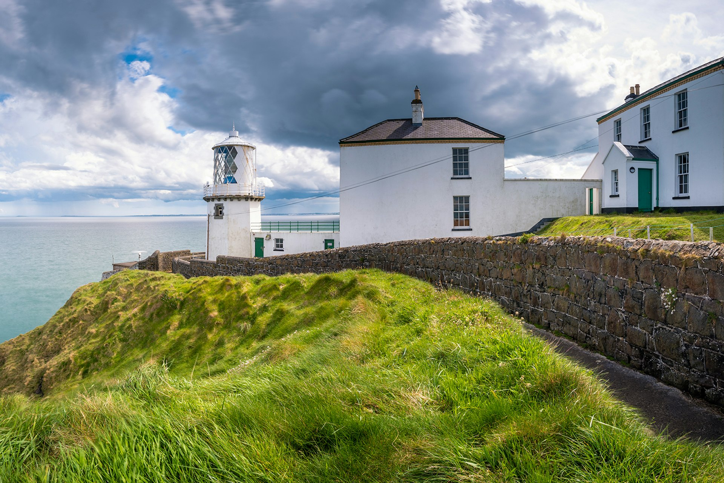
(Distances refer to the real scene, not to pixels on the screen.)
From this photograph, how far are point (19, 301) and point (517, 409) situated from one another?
64041 millimetres

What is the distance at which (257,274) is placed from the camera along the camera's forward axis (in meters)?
19.3

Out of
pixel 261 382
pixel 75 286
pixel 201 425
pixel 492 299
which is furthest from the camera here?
pixel 75 286

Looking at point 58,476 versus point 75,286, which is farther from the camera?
point 75,286

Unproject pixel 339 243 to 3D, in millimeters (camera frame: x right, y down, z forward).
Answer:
(-1426, 132, 25766)

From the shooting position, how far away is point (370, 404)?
3.78 m

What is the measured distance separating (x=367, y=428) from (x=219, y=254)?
30700 mm

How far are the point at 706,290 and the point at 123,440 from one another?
5.92 meters

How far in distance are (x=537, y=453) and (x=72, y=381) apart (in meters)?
17.0

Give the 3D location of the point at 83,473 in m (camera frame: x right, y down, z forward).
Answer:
(-1.79, 1.49, 2.61)

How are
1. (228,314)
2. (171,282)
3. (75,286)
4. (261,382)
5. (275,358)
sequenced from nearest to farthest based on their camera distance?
(261,382) → (275,358) → (228,314) → (171,282) → (75,286)

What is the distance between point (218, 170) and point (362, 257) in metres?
20.6

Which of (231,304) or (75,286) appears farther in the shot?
(75,286)

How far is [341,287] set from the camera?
1185 cm

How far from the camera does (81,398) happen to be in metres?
3.67

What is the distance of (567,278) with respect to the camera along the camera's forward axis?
24.0 feet

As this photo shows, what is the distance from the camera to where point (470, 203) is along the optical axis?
23.8m

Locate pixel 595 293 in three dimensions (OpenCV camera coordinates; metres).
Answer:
(3.78, 0.85, 6.56)

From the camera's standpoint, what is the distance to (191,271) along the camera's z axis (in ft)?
85.5

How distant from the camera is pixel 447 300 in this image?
867 centimetres

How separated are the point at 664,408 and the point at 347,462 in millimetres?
3722

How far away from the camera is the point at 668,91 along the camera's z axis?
1920 cm

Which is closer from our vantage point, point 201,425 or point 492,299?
point 201,425
